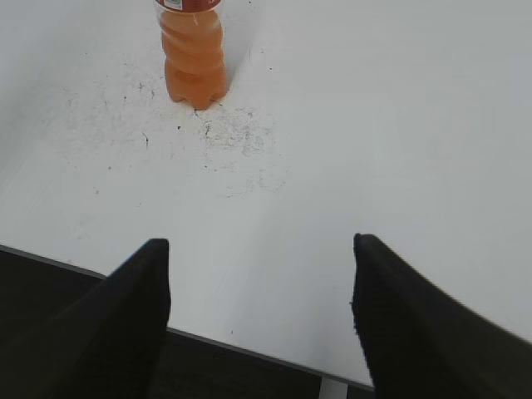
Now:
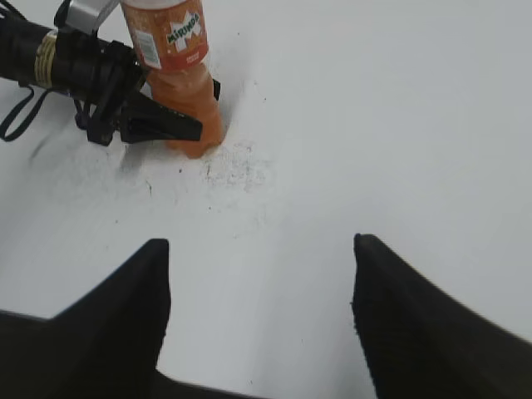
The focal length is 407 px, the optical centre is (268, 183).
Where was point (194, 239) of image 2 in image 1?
[186, 196]
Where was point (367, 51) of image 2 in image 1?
[377, 33]
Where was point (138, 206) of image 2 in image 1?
[132, 157]
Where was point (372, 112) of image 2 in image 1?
[376, 93]
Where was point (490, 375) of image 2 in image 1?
on the gripper
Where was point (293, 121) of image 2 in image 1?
[297, 93]
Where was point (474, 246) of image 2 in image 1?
[461, 231]
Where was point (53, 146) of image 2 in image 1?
[50, 88]
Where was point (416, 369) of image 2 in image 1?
on the gripper
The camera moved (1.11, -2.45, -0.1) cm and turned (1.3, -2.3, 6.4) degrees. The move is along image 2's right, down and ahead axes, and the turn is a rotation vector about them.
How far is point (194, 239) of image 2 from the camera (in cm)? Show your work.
Match in image 1: (186, 196)
Lens distortion: small
With the camera's turn undone = (186, 196) rotated by (-1.3, 2.3, -6.4) degrees = (205, 213)
Parallax in y = 213 − 239 = -26 px
Pixels from centre = 213 − 183 = 30 px
Depth = (focal length × move down − pixels from centre × move ahead) ÷ parallax = (407 × (-2.45) − 30 × (-0.1)) ÷ (-26) = (-997.15 − (-3)) ÷ (-26) = -994.15 ÷ (-26) = 38.2 cm
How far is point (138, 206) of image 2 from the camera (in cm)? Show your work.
Match in image 1: (132, 157)
Lens distortion: small
With the camera's turn undone = (132, 157) rotated by (-1.3, 2.3, -6.4) degrees = (148, 181)
Parallax in y = 181 − 206 = -25 px
Pixels from centre = 181 − 183 = -2 px
Depth = (focal length × move down − pixels from centre × move ahead) ÷ parallax = (407 × (-2.45) − (-2) × (-0.1)) ÷ (-25) = (-997.15 − 0.2) ÷ (-25) = -997.35 ÷ (-25) = 39.9 cm
